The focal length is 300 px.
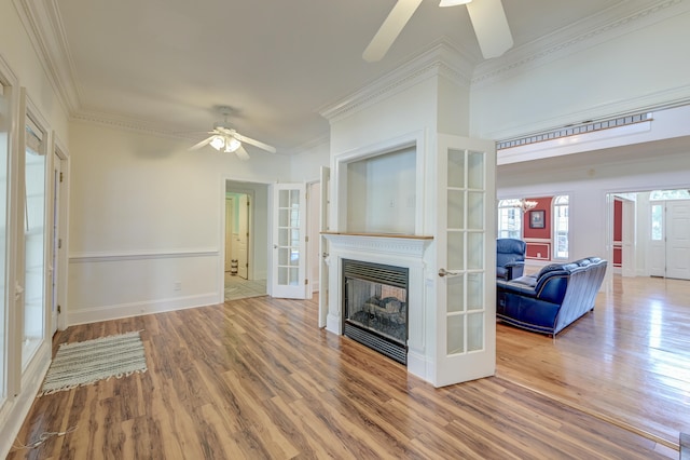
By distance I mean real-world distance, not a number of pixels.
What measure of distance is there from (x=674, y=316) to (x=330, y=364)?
16.9ft

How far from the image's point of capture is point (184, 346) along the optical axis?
3201 mm

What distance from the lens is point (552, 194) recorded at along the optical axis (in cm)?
708

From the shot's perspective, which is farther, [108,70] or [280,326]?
[280,326]

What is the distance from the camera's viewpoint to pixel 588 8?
1937 millimetres

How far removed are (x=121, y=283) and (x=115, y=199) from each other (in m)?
1.14

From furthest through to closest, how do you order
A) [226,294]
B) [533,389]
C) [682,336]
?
[226,294] → [682,336] → [533,389]

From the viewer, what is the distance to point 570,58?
217 centimetres

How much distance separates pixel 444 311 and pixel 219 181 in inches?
156

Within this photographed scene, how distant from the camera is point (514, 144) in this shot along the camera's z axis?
363 cm

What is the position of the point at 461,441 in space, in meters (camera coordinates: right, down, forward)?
(0.70, 1.26, 1.82)

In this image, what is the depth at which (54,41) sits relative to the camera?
7.61ft

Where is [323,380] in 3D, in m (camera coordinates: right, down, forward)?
(-0.17, 1.24, 2.51)

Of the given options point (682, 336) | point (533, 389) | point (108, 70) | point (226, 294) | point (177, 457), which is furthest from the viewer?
point (226, 294)

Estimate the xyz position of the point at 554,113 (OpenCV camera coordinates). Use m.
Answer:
(1.54, -0.85, 2.24)

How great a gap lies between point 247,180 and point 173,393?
355 centimetres

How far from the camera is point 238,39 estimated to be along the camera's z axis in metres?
2.35

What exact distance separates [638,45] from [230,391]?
365 cm

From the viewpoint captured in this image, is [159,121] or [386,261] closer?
[386,261]

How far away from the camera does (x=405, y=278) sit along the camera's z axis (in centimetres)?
278

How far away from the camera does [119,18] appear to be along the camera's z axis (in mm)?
2131

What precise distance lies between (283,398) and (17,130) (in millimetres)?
2387

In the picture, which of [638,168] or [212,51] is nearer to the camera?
[212,51]
